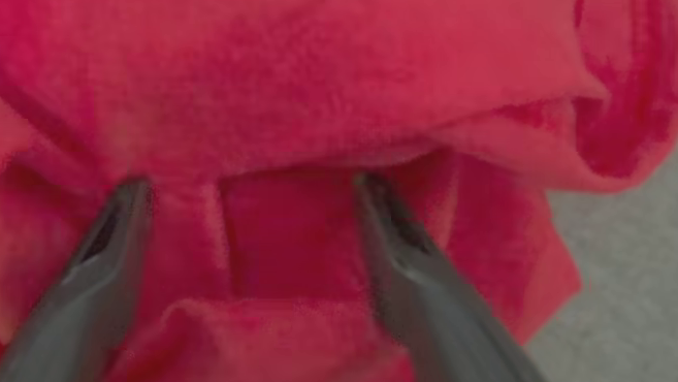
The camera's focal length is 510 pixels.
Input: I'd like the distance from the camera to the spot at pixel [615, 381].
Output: Approx. 5.6 inches
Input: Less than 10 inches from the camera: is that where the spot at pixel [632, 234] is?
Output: Yep
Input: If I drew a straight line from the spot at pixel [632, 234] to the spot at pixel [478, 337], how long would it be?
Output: Approx. 4.1 inches
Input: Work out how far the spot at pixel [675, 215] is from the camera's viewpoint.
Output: Approx. 6.3 inches
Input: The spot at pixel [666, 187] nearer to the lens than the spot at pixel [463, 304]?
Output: Nope
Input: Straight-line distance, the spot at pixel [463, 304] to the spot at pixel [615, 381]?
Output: Approx. 3.5 inches
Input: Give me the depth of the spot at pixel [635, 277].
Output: Approx. 6.0 inches
